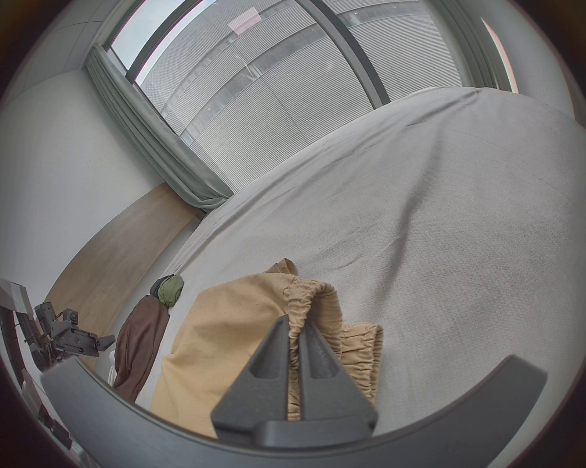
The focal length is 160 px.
the spot at pixel x=314, y=99 ↔ the spot at pixel x=194, y=200 distance (centimeters) = 116.2
lens-to-spot at pixel x=262, y=267 distance (centimeters) = 23.5
the spot at pixel x=282, y=206 camera range (centimeters) = 36.6
direct distance the spot at pixel x=198, y=197–the spot at pixel x=282, y=206 (centimeters) = 109.0
